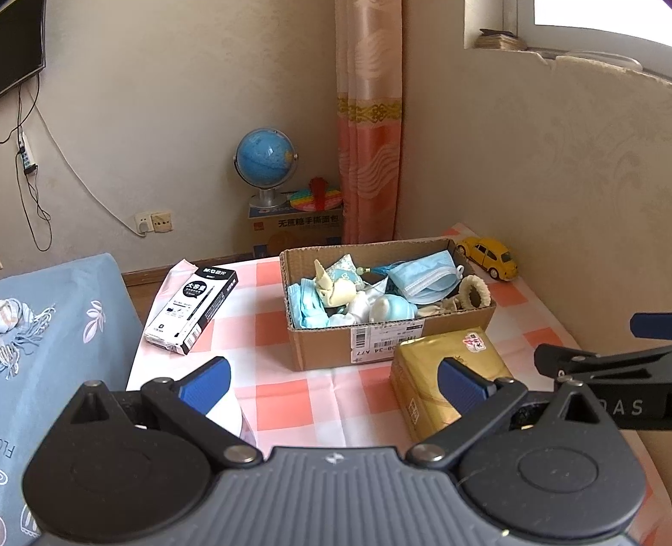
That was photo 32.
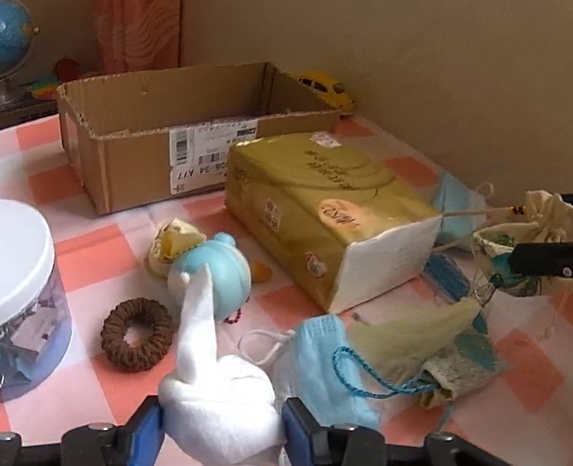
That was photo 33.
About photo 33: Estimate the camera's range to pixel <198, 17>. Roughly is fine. 85 centimetres
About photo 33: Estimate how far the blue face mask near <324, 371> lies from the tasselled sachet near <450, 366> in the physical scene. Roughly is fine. 8 centimetres
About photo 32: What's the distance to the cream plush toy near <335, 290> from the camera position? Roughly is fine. 36 centimetres
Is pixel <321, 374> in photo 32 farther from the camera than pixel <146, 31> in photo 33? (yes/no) no
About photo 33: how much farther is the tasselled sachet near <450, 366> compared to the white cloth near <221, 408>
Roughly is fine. 11 centimetres
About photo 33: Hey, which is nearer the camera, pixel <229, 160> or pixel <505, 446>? pixel <505, 446>
